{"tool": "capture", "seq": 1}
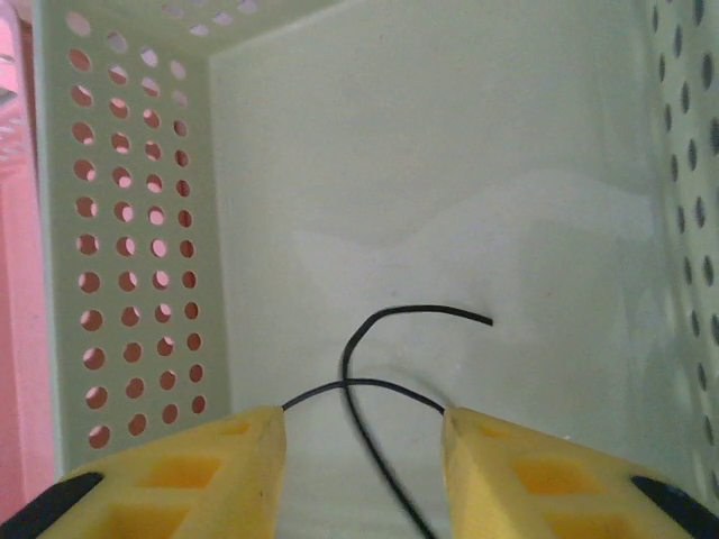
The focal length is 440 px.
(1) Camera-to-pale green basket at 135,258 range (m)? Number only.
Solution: 0.188
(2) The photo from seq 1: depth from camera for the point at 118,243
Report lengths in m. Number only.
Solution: 0.184
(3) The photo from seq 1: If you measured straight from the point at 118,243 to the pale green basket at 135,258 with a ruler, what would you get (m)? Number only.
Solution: 0.009
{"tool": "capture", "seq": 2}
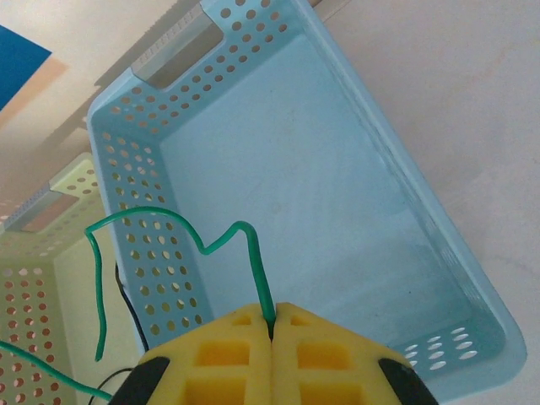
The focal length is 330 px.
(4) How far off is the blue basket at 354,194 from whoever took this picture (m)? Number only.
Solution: 0.255
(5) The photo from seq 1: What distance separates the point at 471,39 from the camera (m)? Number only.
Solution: 0.169
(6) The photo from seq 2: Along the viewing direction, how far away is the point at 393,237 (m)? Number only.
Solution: 0.238
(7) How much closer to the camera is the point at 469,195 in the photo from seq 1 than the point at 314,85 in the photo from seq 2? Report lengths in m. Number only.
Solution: 0.114
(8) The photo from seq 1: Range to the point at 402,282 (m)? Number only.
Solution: 0.182
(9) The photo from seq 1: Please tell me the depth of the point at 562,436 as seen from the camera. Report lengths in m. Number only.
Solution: 0.154
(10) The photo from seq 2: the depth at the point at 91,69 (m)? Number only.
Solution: 0.288
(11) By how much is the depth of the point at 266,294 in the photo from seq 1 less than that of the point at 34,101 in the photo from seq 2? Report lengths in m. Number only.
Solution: 0.078
